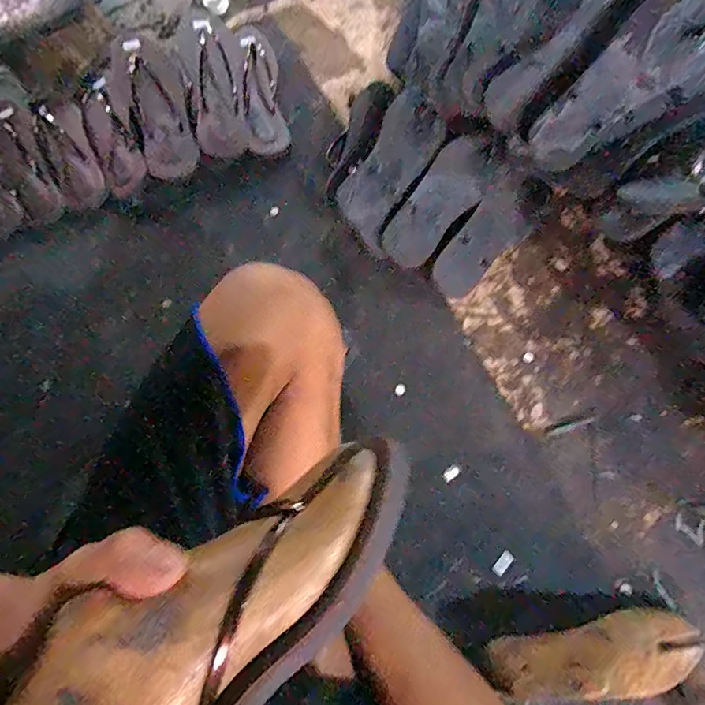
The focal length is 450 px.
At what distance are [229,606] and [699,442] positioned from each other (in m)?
0.609

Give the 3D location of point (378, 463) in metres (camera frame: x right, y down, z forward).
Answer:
(0.014, 0.058, 0.238)

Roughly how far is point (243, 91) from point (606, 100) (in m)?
0.506

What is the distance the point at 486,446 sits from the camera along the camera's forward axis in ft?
1.889

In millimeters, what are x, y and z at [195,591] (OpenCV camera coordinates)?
(-72, 109, 208)

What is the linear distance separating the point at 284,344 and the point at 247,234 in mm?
345

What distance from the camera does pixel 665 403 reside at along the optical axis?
1.905 feet

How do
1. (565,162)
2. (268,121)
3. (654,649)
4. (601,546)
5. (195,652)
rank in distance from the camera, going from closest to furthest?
1. (195,652)
2. (654,649)
3. (601,546)
4. (565,162)
5. (268,121)

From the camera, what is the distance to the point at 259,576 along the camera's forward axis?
212mm

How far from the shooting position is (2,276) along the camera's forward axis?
62.3cm

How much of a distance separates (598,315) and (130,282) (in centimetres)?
66.3

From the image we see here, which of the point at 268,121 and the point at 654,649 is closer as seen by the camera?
the point at 654,649

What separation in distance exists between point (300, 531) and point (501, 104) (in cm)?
62.2

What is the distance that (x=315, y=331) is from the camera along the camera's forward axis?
401 millimetres

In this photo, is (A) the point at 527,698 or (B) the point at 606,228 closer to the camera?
(A) the point at 527,698

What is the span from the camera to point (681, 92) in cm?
51.9

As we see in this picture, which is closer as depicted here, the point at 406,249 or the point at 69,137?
the point at 406,249

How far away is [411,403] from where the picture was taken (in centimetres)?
58.7

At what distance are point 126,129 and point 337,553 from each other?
2.398 ft

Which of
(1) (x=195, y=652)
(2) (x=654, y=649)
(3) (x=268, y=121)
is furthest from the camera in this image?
(3) (x=268, y=121)

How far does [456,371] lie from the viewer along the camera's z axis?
60.8 cm

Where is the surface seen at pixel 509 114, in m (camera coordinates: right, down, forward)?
(0.211, -0.320, 0.612)

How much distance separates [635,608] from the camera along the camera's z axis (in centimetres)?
51.3
